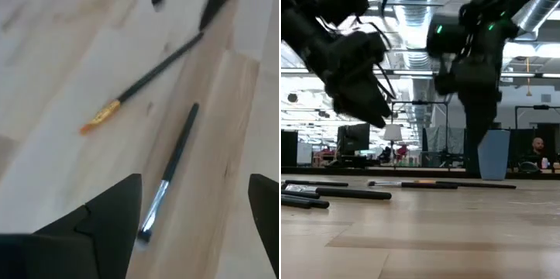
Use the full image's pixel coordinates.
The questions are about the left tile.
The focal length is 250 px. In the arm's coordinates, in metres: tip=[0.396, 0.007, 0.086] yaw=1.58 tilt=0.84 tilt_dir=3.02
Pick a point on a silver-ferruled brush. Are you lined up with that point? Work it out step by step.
Silver-ferruled brush: pixel (169, 170)
Going straight down, the gripper lands at: (173, 223)
Gap right in the image ~ -0.005 m
Gap up in the image ~ 0.042 m
Image right, in the arm's axes = (cos(yaw), sin(yaw)) = (cos(1.58), sin(1.58)) = (-0.009, 1.000)
Image up, in the arm's axes = (-sin(yaw), cos(yaw)) = (-1.000, -0.009)
Move = gap right * image right + gap up * image up = -0.005 * (-0.009, 1.000) + 0.042 * (-1.000, -0.009) = (-0.042, -0.005) m
New position = tip + move = (0.396, 0.007) + (-0.042, -0.005) = (0.354, 0.002) m
Distance to move = sqrt((-0.042)**2 + (-0.005)**2) = 0.042 m
Lined up (within 0.02 m)? 0.042 >= 0.02, so no
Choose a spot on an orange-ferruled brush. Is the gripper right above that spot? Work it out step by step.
Orange-ferruled brush: pixel (140, 83)
Going straight down, the gripper lands at: (173, 223)
Gap right in the image ~ -0.035 m
Gap up in the image ~ 0.127 m
Image right, in the arm's axes = (cos(yaw), sin(yaw)) = (cos(1.58), sin(1.58)) = (-0.009, 1.000)
Image up, in the arm's axes = (-sin(yaw), cos(yaw)) = (-1.000, -0.009)
Move = gap right * image right + gap up * image up = -0.035 * (-0.009, 1.000) + 0.127 * (-1.000, -0.009) = (-0.127, -0.036) m
New position = tip + move = (0.396, 0.007) + (-0.127, -0.036) = (0.269, -0.029) m
Distance to move = sqrt((-0.127)**2 + (-0.036)**2) = 0.132 m
Lined up (within 0.02 m)? 0.132 >= 0.02, so no
